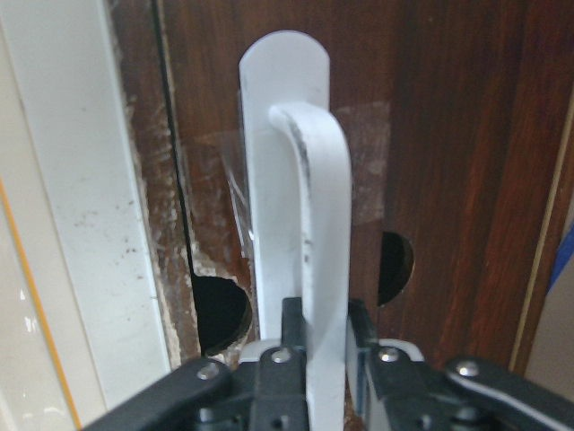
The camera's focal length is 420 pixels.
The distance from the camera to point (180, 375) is 0.102 m.
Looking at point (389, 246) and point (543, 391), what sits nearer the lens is point (543, 391).
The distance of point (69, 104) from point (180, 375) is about 0.086 m.
